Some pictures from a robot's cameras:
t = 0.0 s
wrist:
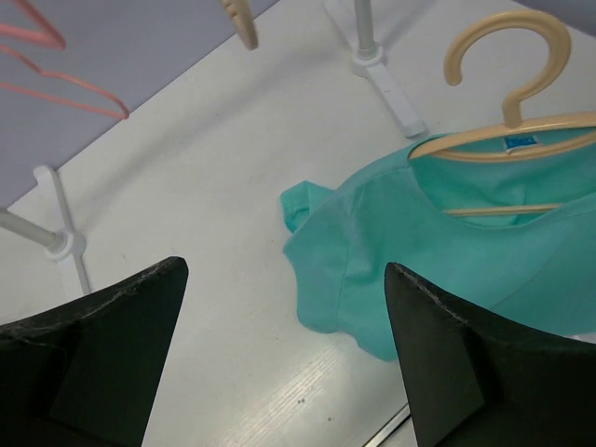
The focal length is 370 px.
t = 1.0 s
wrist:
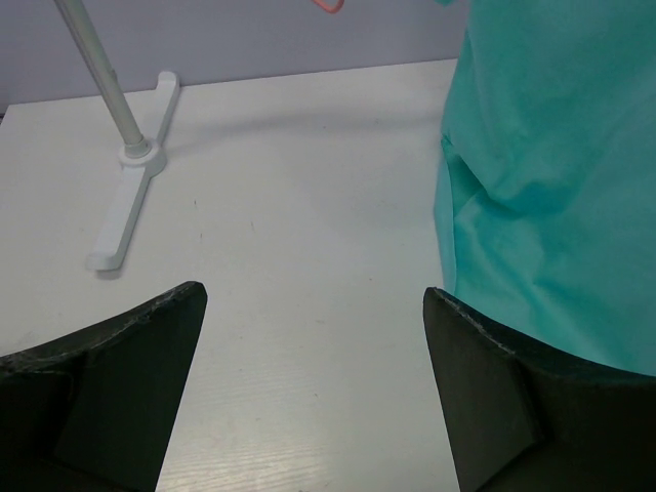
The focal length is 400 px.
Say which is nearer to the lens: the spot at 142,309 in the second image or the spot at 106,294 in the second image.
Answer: spot at 142,309 in the second image
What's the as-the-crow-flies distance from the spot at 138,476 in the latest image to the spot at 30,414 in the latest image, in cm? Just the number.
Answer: 4.9
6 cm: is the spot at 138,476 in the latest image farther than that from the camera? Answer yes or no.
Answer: Yes
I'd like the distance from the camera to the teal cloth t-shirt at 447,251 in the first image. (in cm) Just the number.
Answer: 36.2
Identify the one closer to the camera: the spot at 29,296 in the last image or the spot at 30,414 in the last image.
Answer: spot at 30,414 in the last image
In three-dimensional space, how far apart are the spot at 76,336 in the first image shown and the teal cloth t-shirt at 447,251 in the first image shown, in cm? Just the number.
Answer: 34.5
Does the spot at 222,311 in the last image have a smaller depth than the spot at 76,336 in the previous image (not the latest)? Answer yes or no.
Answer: No
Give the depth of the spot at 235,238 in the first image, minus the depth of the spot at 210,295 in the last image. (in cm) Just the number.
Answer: 11.8
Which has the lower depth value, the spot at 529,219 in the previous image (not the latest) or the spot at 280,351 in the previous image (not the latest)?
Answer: spot at 529,219 in the previous image (not the latest)
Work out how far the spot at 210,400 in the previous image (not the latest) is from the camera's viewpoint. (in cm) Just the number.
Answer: 48.5
